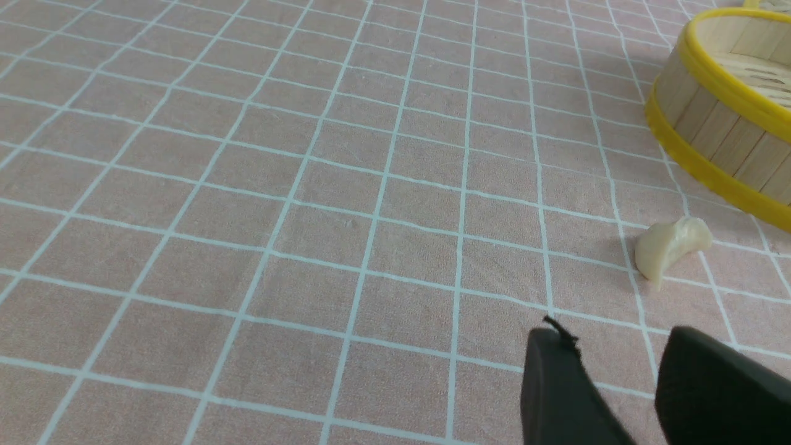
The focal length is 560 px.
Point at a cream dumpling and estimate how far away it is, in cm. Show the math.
Location: (670, 246)
Edges: (639, 270), (701, 219)
Size in pixels = √((701 - 639)² + (270 - 219)²) = 80 px
Physical size ≈ 4.7 cm
Distance from the camera = focal length × physical size / size in pixels = 560 × 4.7 / 80 = 32.9 cm
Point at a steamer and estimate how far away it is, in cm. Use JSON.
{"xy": [710, 124], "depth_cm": 37.9}
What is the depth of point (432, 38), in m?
0.49
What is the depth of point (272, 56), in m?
0.42
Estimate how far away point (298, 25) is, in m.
0.47
